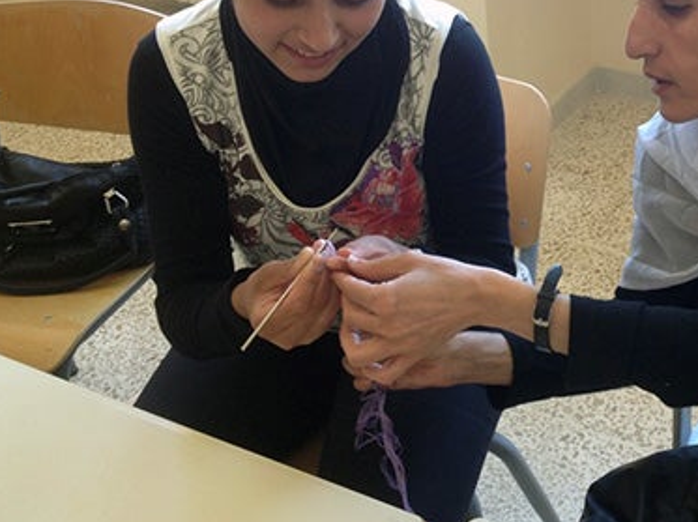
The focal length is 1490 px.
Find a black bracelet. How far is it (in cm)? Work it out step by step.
Pixel: (545, 309)
Opposite edges: (538, 348), (552, 266)
Size in pixels = sqrt((552 - 538)^2 + (348 - 266)^2) = 83 px
Physical size: about 5.6 cm
Depth = focal length * physical size / size in pixels = 1490 * 5.6 / 83 = 100.5 cm
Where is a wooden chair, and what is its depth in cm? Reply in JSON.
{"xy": [524, 242], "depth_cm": 124.6}
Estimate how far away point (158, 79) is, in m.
1.11
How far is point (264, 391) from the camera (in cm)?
115.4
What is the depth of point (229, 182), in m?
1.16
